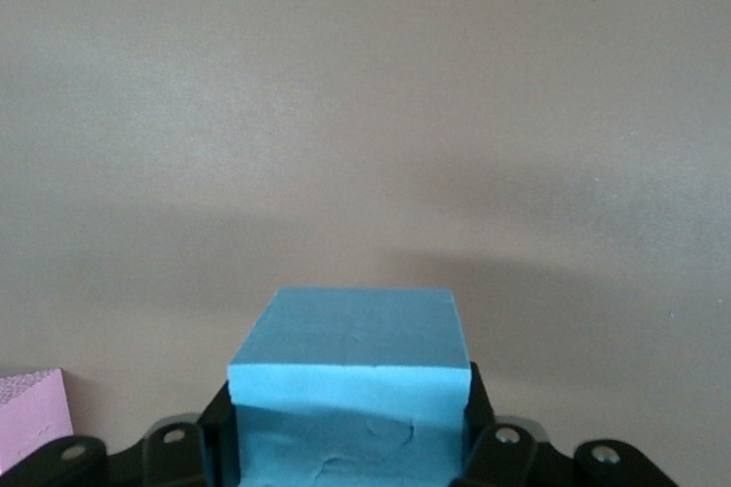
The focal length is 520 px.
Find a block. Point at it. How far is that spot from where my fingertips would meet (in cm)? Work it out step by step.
Where the fingertips would meet: at (356, 405), depth ≈ 16.4 cm
Block: at (350, 380), depth ≈ 12.8 cm
Forward = object depth - fingertip depth = 12.8 - 16.4 = -3.6 cm
Right of the fingertips ≈ 0.1 cm
Down from the fingertips ≈ -2.0 cm
Straight-line distance = √(forward² + right² + down²) = √((-3.6)² + 0.1² + (-2.0)²) = 4.1 cm
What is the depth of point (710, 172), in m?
0.308
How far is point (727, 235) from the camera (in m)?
0.311
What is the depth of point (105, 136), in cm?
30.8
